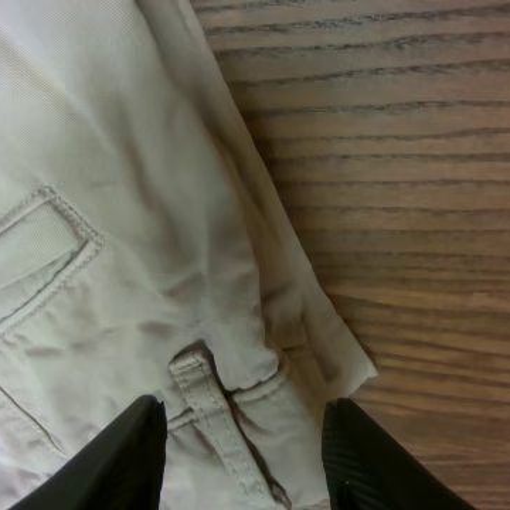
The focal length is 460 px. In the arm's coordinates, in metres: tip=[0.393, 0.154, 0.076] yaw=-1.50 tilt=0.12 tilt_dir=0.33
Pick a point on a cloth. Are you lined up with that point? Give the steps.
Cloth: at (46, 240)
Spot straight below the gripper: (249, 289)
Offset right in the picture ~ -0.075 m
Offset up in the picture ~ 0.014 m
Picture right, in the arm's axes = (cos(yaw), sin(yaw)) = (cos(-1.50), sin(-1.50)) = (0.071, -0.997)
Picture up, in the arm's axes = (-sin(yaw), cos(yaw)) = (0.997, 0.071)
Move = offset right * picture right + offset up * picture up = -0.075 * (0.071, -0.997) + 0.014 * (0.997, 0.071) = (0.009, 0.076) m
Target = tip + move = (0.393, 0.154) + (0.009, 0.076) = (0.402, 0.230) m
Length of the move = sqrt(0.009**2 + 0.076**2) = 0.077 m
Lined up (within 0.02 m)? 0.077 >= 0.02, so no
